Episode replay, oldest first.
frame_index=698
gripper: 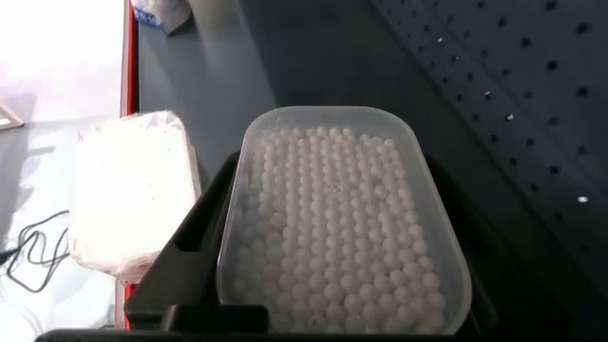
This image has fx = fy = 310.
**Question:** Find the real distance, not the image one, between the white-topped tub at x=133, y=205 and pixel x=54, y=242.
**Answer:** Approximately 136.4 cm.

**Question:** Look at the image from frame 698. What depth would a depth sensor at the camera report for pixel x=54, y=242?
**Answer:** Approximately 119.1 cm.

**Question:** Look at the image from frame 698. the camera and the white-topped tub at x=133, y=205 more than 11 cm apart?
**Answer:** Yep.

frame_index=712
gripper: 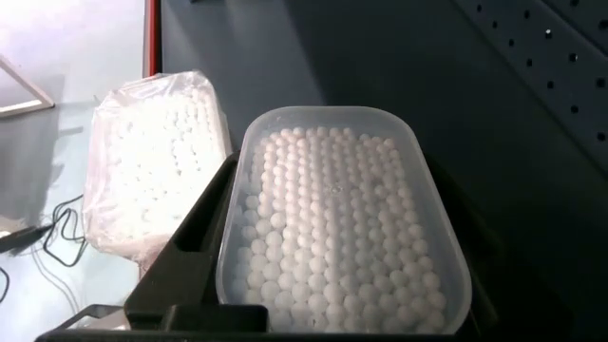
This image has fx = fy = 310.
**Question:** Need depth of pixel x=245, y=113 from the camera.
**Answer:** Approximately 26.2 cm.

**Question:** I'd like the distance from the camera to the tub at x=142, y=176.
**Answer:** Approximately 13.9 cm.

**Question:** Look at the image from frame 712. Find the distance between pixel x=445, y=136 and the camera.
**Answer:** Approximately 23.4 cm.

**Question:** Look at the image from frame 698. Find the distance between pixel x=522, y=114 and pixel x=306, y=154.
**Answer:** Approximately 20.0 cm.

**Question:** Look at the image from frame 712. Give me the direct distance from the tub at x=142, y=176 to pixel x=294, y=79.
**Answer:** Approximately 17.4 cm.

